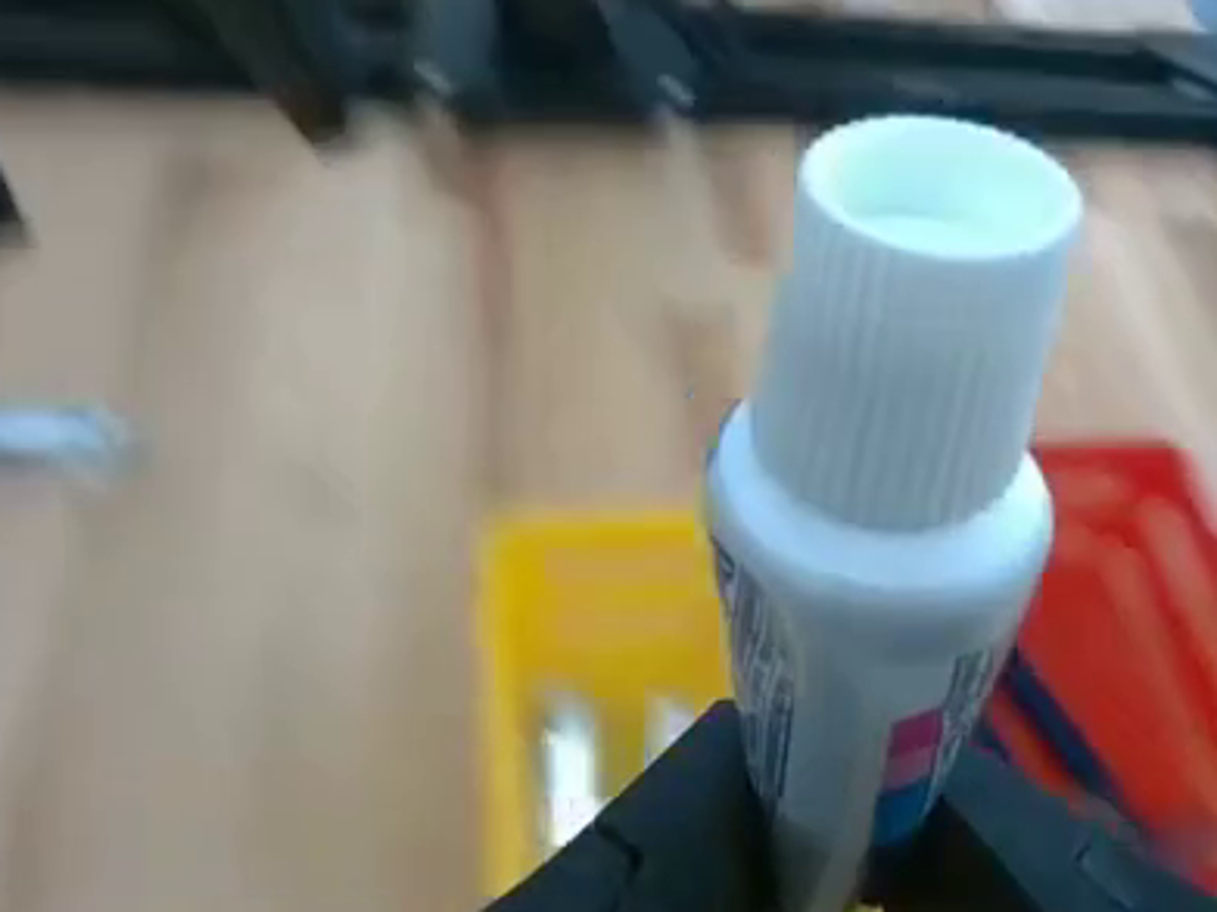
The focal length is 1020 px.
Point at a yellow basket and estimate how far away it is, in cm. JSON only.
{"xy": [596, 608], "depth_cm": 31.0}
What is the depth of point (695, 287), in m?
0.425
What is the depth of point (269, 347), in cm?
37.3
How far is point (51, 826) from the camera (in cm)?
27.1
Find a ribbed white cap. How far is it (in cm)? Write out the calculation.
Position in the image: (941, 203)
Opposite edges: (870, 528), (955, 123)
Span in the image = √((955 - 870)² + (528 - 123)²) = 414 px
Actual span ≈ 2.3 cm
Distance from the camera = focal length · actual span / span in the image = 1020 · 2.3 / 414 = 5.7 cm
